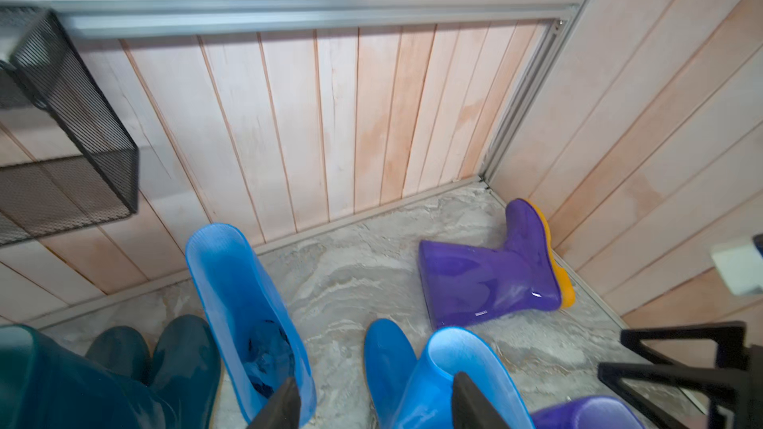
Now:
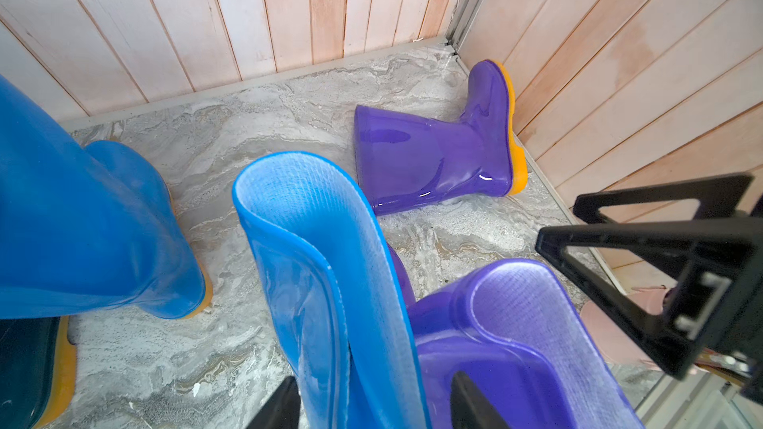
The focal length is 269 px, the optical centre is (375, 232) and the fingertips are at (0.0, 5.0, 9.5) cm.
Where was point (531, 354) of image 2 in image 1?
out of view
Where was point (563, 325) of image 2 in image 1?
out of view
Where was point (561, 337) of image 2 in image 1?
out of view
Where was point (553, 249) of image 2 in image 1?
[612, 380]
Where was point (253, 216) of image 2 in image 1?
[441, 372]
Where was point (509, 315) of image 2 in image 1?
out of view
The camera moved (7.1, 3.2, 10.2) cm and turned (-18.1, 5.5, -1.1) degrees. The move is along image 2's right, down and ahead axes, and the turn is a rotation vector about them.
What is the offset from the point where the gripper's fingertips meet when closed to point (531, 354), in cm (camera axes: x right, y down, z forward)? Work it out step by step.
Same point in image 1: out of view, so can't triangulate
Depth ≈ 12.3 cm
Right of the camera ≈ 7.2 cm
Down from the camera ≈ 5.2 cm
From the fingertips = (right, down, depth) - fingertips = (7.2, 5.2, 12.3) - (0.0, 5.0, 9.5) = (7.2, 0.2, 2.8) cm
Between the fingers? no
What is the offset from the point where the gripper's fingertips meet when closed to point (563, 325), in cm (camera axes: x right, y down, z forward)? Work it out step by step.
Same point in image 1: out of view, so can't triangulate
Depth ≈ 12.3 cm
Right of the camera ≈ 8.6 cm
Down from the camera ≈ 4.0 cm
From the fingertips = (right, down, depth) - fingertips = (8.6, 4.0, 12.3) - (0.0, 5.0, 9.5) = (8.6, -1.0, 2.8) cm
Between the fingers? no
